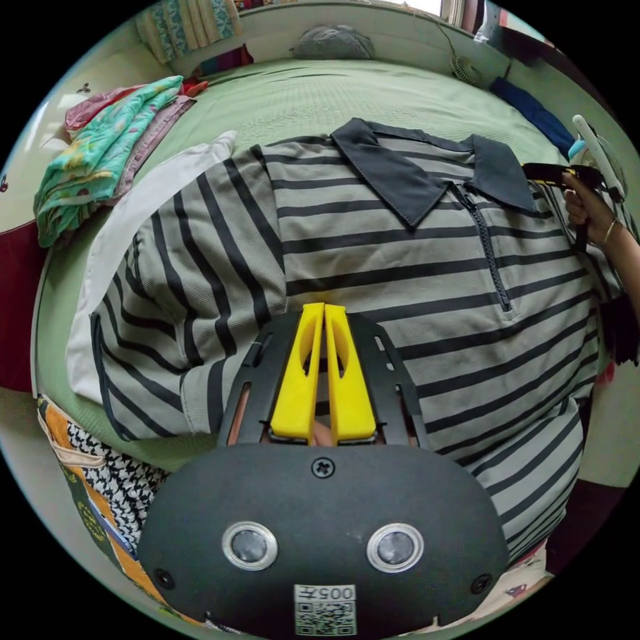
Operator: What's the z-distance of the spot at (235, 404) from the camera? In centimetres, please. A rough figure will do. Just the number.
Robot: 7
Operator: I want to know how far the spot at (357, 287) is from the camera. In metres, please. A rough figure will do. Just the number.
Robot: 0.16
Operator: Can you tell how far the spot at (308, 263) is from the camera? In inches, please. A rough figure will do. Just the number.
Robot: 6
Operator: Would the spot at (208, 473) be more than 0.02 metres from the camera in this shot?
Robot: Yes.
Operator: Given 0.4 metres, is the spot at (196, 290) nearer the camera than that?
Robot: Yes.
